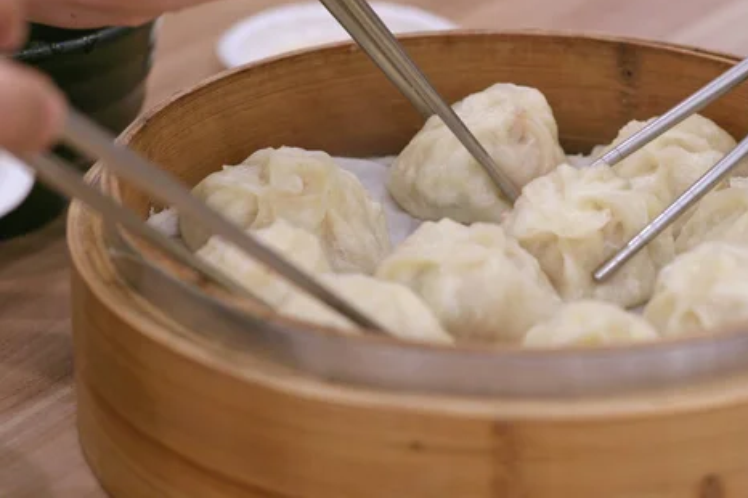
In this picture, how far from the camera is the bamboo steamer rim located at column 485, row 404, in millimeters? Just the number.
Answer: 419
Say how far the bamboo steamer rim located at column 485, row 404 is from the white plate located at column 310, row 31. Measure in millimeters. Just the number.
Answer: 361
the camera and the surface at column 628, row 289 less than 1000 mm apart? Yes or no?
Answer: yes
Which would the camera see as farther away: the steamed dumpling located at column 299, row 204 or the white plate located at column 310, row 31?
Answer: white plate
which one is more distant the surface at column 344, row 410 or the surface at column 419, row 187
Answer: surface at column 419, row 187
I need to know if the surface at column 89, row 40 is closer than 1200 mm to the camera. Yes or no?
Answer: yes
